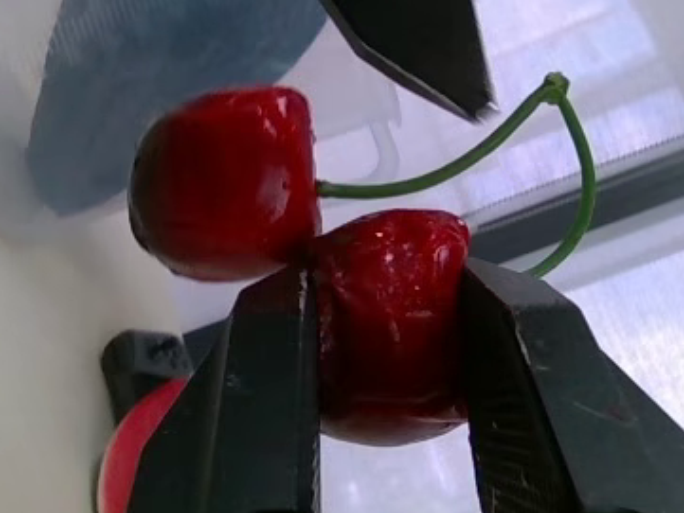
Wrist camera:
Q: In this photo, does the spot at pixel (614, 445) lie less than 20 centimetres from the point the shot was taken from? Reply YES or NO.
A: YES
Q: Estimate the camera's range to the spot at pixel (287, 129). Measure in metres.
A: 0.096 metres
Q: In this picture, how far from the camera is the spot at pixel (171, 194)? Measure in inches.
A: 3.9 inches
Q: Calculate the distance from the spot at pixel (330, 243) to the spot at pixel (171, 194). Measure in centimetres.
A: 2.3 centimetres
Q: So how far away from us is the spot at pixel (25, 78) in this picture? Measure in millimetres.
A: 414 millimetres
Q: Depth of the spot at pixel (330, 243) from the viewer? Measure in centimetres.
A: 9.8 centimetres
